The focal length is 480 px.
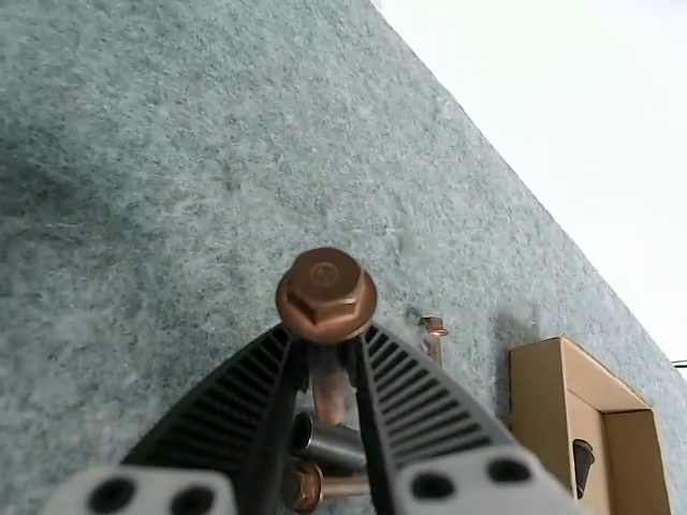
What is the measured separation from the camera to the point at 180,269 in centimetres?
19.2

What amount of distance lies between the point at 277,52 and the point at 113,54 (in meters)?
0.101

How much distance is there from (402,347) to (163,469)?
58 millimetres

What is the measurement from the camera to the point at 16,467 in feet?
0.451

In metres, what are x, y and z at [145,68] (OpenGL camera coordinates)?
(-0.087, 0.083, -0.213)

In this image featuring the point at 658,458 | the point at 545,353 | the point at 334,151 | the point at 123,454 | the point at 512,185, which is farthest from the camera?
the point at 512,185

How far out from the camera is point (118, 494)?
75 mm

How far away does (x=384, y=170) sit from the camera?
0.315 metres

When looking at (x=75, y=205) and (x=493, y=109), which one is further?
(x=493, y=109)

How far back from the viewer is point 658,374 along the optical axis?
57.0cm

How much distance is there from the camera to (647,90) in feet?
1.240

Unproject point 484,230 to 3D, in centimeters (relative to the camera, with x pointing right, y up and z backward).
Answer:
(11.2, 2.3, -38.5)

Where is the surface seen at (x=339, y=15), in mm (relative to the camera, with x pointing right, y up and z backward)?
(-3, 170, -339)

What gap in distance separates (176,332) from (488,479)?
0.137m

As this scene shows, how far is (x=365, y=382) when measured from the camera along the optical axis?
107 mm

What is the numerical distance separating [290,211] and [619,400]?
320 mm

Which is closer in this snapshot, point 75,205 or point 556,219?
point 75,205

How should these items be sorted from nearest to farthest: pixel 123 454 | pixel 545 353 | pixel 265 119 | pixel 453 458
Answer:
pixel 453 458 → pixel 123 454 → pixel 265 119 → pixel 545 353

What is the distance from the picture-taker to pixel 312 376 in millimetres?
126

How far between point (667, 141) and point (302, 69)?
0.318 meters

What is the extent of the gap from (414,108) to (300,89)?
0.391 feet

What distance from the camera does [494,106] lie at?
419 mm

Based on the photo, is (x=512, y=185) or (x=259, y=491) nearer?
(x=259, y=491)
